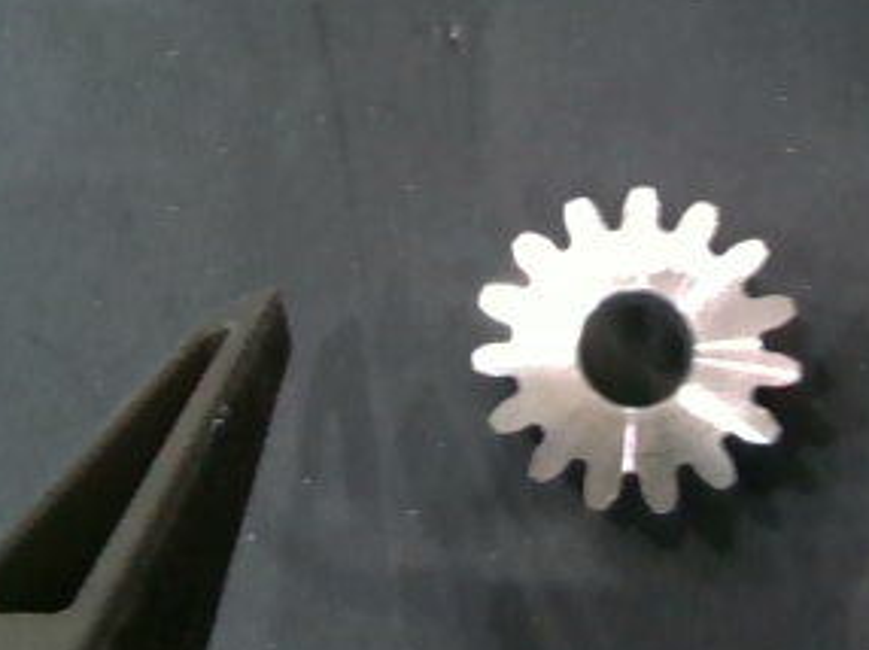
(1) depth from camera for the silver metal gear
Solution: The camera is 13 cm from the silver metal gear.
